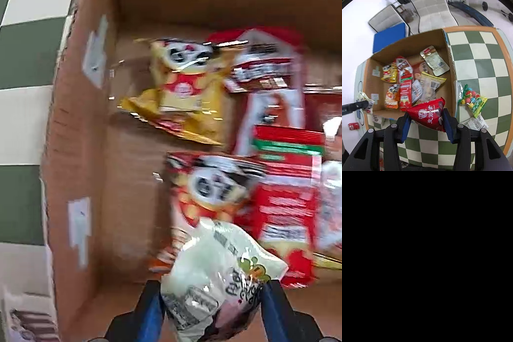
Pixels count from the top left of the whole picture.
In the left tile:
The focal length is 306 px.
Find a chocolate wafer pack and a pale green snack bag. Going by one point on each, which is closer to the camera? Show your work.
Chocolate wafer pack: at (31, 317), depth: about 21.6 cm
Pale green snack bag: at (217, 293), depth: about 11.5 cm
Depths: 11.5 < 21.6
Answer: pale green snack bag
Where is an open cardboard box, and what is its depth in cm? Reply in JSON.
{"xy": [90, 219], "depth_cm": 20.9}
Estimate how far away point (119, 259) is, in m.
0.243
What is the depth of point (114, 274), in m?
0.243
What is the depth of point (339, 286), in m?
0.261
